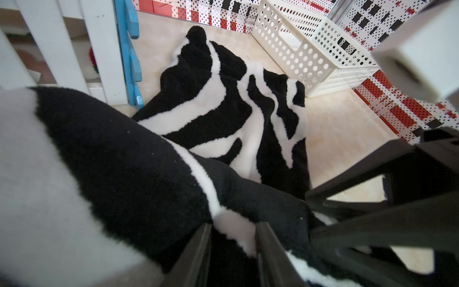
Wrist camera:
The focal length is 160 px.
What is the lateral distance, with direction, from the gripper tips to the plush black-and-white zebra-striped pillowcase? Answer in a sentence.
To line the gripper up with the plush black-and-white zebra-striped pillowcase, it needs to move 1.9 cm to the left.
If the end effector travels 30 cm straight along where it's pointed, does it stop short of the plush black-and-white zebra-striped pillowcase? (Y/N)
N.
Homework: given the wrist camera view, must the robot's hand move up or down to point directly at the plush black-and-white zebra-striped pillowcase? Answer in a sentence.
In the camera picture, the jaws need to travel toward the plush black-and-white zebra-striped pillowcase by going up.
